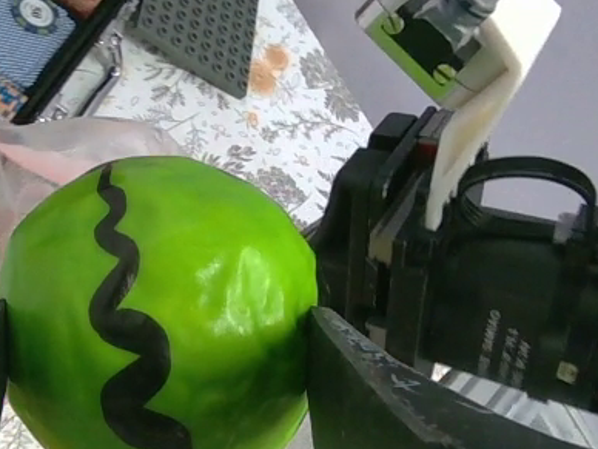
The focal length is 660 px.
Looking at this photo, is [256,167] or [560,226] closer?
[560,226]

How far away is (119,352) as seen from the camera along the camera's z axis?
121mm

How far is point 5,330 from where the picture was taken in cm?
12.8

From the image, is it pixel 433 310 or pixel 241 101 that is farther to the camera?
pixel 241 101

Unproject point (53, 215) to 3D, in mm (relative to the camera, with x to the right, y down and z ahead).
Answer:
(-52, -2, 134)

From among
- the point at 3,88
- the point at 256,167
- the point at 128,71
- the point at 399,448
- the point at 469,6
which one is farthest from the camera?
the point at 256,167

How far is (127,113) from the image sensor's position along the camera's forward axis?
554 millimetres

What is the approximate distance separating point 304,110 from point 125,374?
593 mm

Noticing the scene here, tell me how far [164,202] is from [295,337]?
38mm

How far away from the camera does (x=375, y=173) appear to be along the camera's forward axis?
0.21 metres

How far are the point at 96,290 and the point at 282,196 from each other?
1.686ft

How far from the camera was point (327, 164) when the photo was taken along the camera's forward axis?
0.69 meters

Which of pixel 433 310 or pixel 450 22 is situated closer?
pixel 450 22

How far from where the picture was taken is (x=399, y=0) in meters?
0.18

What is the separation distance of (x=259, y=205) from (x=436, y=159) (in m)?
0.08

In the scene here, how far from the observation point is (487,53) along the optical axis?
0.18m

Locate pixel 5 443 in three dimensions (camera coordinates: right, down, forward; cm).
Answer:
(-19.0, 14.4, 40.1)

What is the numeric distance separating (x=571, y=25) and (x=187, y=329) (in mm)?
605

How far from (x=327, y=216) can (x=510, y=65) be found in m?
0.07

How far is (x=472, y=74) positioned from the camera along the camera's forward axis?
187mm

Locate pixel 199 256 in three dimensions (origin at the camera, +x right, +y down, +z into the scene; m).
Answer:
(-0.020, 0.006, 0.128)

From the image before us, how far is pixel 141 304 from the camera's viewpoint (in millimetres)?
122

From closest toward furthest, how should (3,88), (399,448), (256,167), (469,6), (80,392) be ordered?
1. (399,448)
2. (80,392)
3. (469,6)
4. (3,88)
5. (256,167)
